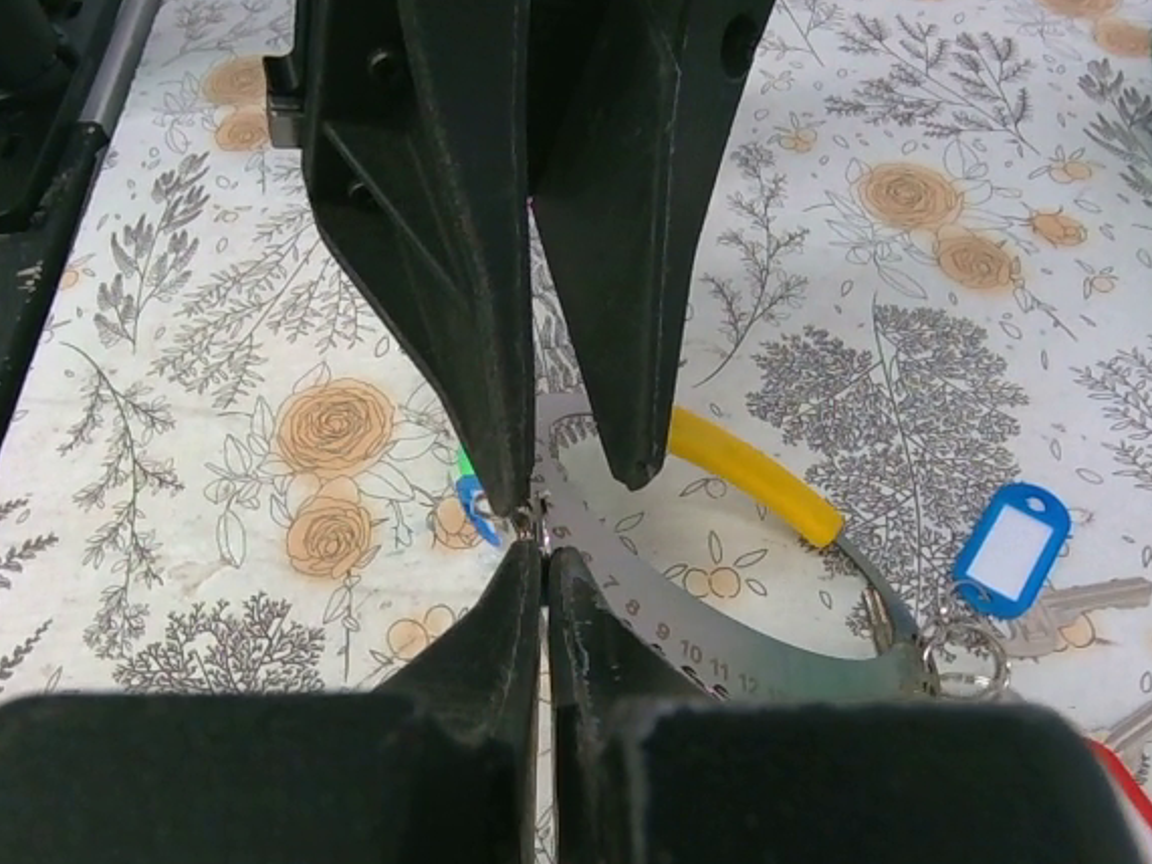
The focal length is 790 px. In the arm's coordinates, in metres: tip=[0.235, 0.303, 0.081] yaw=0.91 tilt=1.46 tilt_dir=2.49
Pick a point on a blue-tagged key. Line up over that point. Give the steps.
Blue-tagged key: at (1019, 533)
Where the gripper would land: (559, 690)
Offset right in the image: about 0.134 m
Offset up in the image: about 0.043 m
Image right, in the arm's axes = (cos(yaw), sin(yaw)) = (cos(0.91), sin(0.91)) = (0.614, 0.790)
Image up, in the arm's axes = (-sin(yaw), cos(yaw)) = (-0.790, 0.614)
Move = offset right * image right + offset up * image up = 0.134 * (0.614, 0.790) + 0.043 * (-0.790, 0.614) = (0.048, 0.132) m
Goal = tip + move = (0.235, 0.303) + (0.048, 0.132) = (0.283, 0.435) m
Distance to move = sqrt(0.048^2 + 0.132^2) = 0.140 m
Lined up to begin with (within 0.02 m)? 0.140 >= 0.02, so no
